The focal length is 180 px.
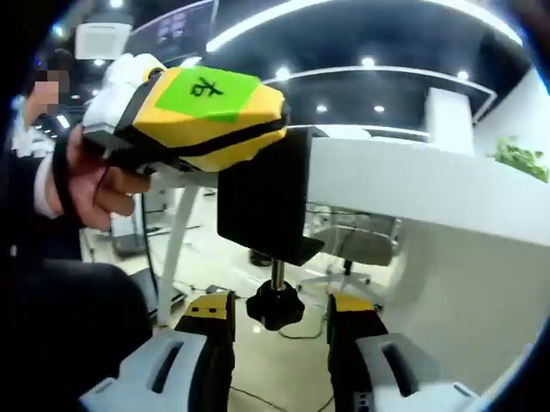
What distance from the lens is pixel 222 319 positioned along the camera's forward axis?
6.9cm

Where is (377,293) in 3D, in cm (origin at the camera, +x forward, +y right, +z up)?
(106.3, 66.7, -62.0)

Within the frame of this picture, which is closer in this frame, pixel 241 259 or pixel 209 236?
pixel 241 259

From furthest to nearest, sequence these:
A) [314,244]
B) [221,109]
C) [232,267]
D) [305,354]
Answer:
[232,267] > [305,354] > [314,244] > [221,109]

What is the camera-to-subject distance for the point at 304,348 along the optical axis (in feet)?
2.088

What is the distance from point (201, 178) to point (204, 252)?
166.3 cm

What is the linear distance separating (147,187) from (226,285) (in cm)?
116.9

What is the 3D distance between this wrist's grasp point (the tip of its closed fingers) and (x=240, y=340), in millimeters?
794

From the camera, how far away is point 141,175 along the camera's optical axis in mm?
99

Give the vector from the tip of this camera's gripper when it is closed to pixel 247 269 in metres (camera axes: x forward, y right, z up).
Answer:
(1.252, -0.308, -0.450)

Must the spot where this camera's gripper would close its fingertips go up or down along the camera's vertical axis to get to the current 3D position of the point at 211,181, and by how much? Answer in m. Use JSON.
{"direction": "up", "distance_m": 0.070}

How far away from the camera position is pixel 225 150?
6.0 centimetres

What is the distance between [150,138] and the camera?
0.171 ft

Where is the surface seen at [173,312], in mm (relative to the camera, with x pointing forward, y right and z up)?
(712, -593, -571)

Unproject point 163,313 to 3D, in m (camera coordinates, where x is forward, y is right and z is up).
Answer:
(0.613, -0.577, -0.516)

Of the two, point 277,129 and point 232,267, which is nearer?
point 277,129

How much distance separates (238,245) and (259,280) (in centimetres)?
68.3

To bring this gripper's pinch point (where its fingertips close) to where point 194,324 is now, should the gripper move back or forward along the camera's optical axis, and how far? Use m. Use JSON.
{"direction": "back", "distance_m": 0.066}

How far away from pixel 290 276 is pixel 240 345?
777mm

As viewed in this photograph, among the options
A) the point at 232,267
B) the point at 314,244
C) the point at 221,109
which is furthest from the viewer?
the point at 232,267

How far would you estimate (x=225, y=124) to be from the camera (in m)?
0.046

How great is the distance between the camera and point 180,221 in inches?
22.86

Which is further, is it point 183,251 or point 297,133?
point 183,251

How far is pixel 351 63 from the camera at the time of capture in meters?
2.172

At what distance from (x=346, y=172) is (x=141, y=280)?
1.270 meters

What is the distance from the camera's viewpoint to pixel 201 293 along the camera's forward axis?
964 millimetres

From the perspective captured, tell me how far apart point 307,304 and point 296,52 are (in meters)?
3.390
